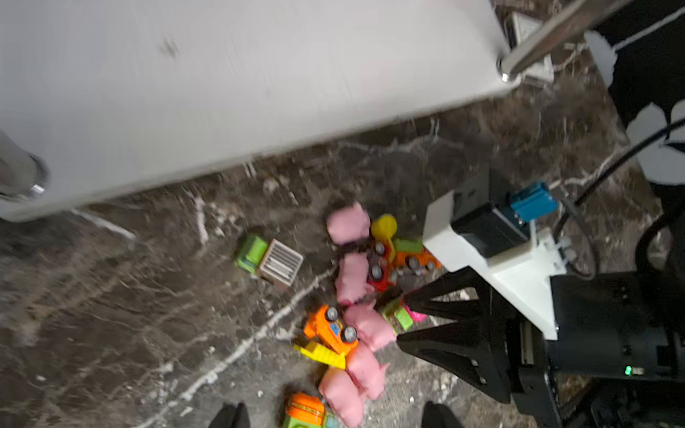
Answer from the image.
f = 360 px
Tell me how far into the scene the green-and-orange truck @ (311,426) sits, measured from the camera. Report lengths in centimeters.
29.1 centimeters
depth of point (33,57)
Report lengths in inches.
9.1 inches
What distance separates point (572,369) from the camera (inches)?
8.4 inches
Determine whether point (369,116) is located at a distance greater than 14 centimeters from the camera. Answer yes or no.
Yes
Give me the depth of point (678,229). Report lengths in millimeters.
147 millimeters
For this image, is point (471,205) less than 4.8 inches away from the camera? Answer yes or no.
No
